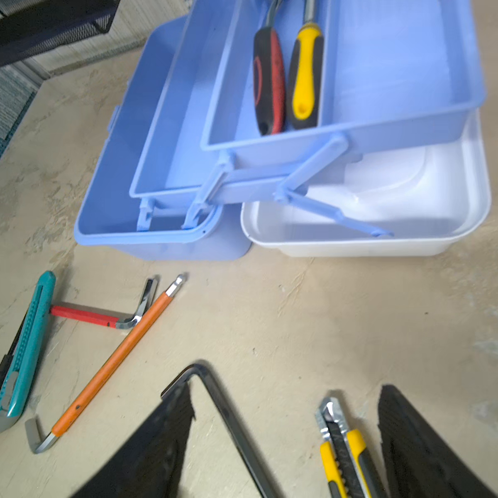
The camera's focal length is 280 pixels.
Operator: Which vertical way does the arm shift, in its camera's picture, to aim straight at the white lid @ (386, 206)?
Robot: Up
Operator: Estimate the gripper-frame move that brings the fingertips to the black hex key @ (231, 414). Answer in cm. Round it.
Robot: Left 4 centimeters, down 12 centimeters, forward 8 centimeters
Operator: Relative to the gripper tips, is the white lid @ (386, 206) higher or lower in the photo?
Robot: Higher
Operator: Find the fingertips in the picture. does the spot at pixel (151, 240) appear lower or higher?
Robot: Higher
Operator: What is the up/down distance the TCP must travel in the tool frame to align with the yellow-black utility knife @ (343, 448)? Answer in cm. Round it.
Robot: Down 10 centimeters
